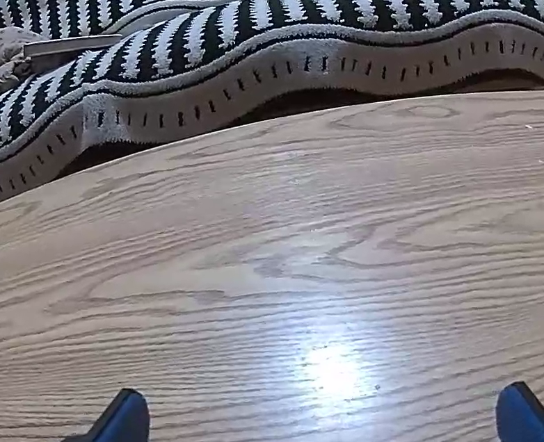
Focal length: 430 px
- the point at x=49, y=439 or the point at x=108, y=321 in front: The point at x=49, y=439.
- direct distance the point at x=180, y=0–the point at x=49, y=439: 1.162 metres.
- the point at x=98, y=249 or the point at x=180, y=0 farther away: The point at x=180, y=0.
